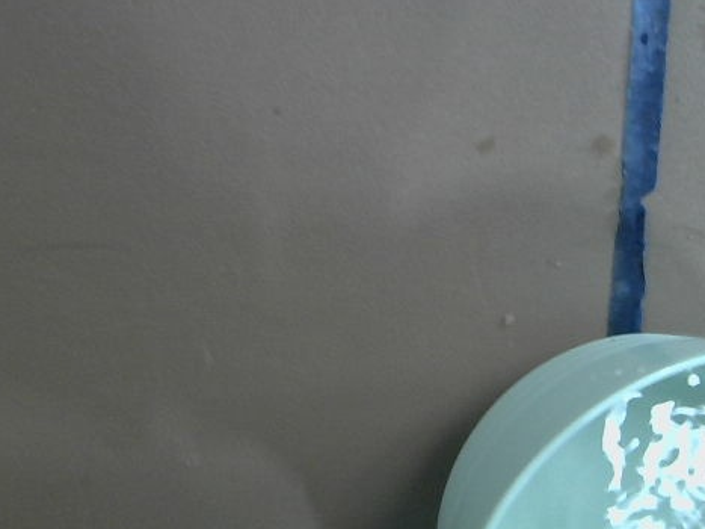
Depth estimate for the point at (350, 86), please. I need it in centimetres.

About 16.7 cm.

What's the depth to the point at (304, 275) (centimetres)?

About 17.6 cm.

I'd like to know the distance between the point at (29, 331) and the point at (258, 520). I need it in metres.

About 0.074 m.

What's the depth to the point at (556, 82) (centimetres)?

About 17.1 cm.

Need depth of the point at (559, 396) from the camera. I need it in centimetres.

About 16.4 cm.

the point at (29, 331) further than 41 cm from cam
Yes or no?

No.

